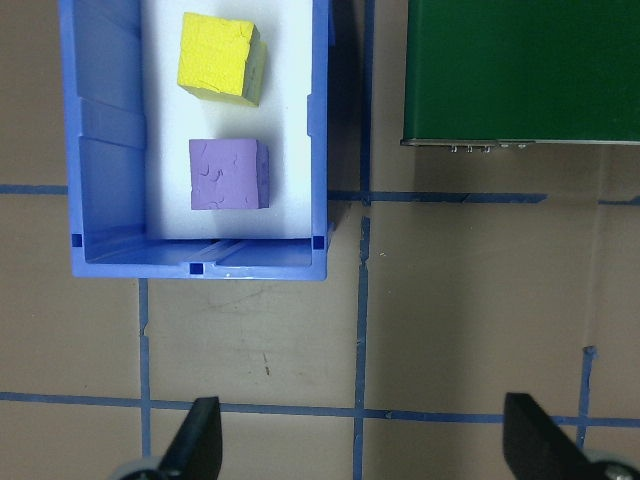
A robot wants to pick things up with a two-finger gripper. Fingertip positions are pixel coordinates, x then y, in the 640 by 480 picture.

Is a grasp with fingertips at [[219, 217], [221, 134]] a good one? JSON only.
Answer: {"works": true}

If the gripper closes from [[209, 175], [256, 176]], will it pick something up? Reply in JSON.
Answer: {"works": false, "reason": "too_narrow"}

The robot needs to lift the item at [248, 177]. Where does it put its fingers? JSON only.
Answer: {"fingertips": [[186, 176], [279, 176]]}

